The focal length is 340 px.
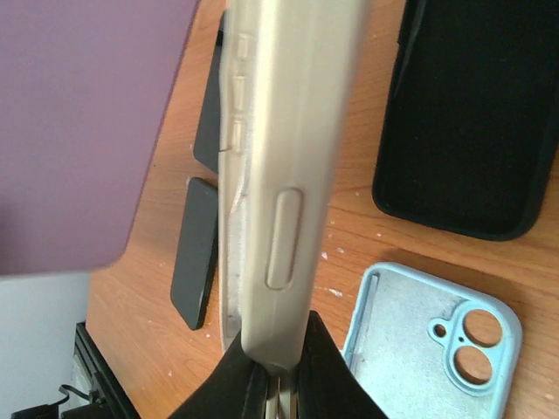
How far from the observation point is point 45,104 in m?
0.112

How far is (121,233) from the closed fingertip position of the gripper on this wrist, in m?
0.090

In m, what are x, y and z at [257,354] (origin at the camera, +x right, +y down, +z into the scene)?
(-0.004, 0.029, 0.067)

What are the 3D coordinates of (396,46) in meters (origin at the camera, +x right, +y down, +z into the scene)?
(0.067, -0.091, 0.192)

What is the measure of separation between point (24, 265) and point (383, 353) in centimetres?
17.4

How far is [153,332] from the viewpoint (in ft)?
1.435

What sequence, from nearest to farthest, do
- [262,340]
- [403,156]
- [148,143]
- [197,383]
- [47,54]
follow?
[262,340]
[47,54]
[148,143]
[403,156]
[197,383]

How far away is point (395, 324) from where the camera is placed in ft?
0.593

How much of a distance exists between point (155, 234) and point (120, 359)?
0.776 feet

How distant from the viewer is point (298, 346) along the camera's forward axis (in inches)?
2.61

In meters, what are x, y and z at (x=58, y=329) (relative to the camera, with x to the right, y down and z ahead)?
(-0.489, 0.270, 0.751)

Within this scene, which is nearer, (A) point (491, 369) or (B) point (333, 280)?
(A) point (491, 369)

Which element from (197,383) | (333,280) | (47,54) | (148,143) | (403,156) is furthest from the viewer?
(197,383)

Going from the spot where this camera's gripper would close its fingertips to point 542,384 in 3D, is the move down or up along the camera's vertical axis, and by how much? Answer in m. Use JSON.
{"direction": "down", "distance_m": 0.038}

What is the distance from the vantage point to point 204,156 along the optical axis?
340mm

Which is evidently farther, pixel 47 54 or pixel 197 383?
pixel 197 383

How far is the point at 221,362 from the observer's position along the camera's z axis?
64 mm

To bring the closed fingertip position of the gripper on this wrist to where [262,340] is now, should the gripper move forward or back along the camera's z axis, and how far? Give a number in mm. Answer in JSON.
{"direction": "back", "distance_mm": 31}

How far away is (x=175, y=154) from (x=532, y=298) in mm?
369

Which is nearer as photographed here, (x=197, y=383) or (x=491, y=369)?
(x=491, y=369)

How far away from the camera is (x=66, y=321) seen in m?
0.759

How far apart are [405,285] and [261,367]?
13.0 cm

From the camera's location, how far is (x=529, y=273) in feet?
0.457

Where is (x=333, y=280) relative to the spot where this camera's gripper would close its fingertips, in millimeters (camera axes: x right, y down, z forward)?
(33, 14, 123)

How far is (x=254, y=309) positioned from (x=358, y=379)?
164 millimetres

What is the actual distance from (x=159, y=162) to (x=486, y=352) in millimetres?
408

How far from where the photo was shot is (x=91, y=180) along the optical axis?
5.15 inches
